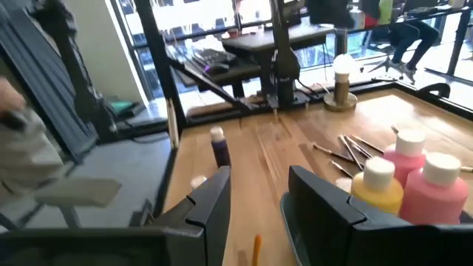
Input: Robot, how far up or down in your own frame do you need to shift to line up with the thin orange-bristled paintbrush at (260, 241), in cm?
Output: down: 23 centimeters
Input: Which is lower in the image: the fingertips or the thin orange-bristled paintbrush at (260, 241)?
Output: the thin orange-bristled paintbrush at (260, 241)
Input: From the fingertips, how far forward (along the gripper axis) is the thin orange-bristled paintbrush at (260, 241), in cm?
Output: 19 centimeters
